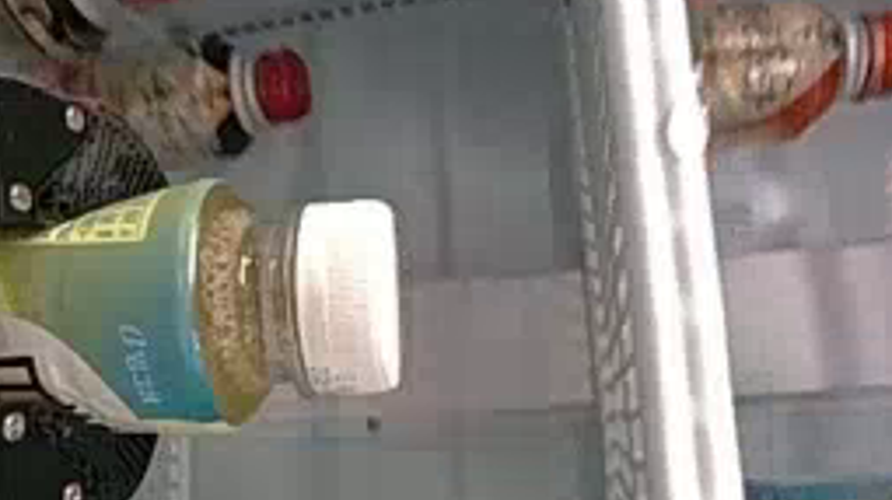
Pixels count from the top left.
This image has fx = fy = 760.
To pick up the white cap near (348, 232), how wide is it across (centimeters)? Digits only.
1.9
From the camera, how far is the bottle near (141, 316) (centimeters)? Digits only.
14.0
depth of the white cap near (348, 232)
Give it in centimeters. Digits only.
14.5
